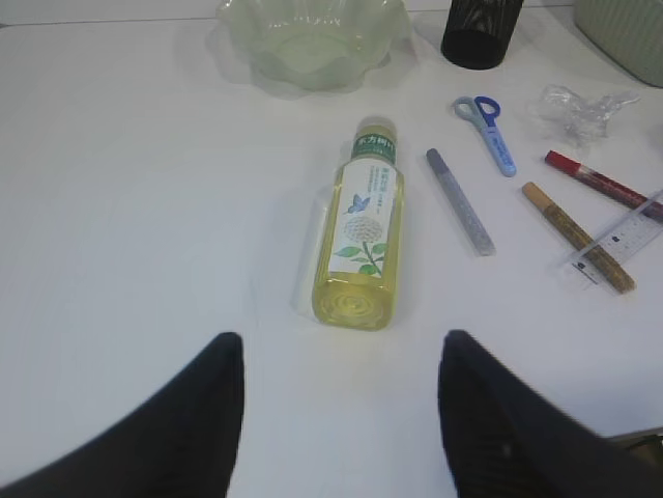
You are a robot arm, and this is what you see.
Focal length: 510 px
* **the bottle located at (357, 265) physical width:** 5.7 cm
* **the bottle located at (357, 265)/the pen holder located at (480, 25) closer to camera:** the bottle
